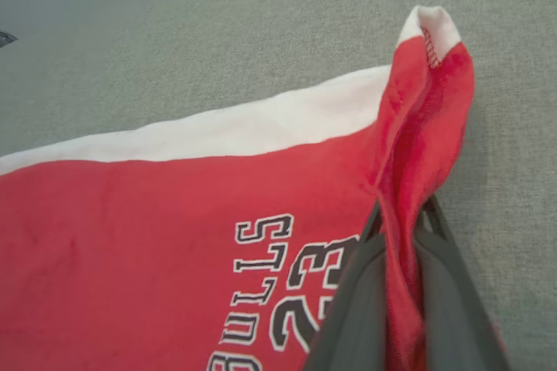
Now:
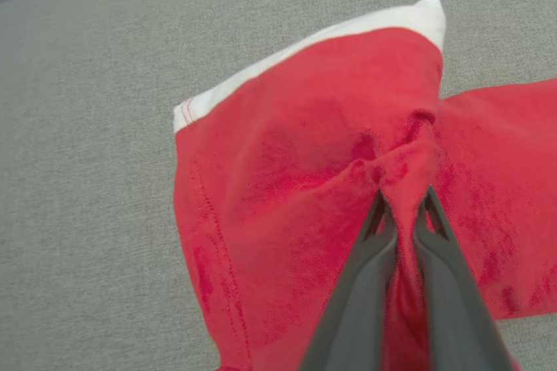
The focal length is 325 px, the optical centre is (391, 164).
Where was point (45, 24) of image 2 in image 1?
out of view
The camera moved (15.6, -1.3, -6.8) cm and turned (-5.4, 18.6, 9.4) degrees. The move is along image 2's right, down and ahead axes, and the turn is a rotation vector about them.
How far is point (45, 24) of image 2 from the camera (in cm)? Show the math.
In image 1: out of view, so can't triangulate
Depth ≈ 25.0 cm
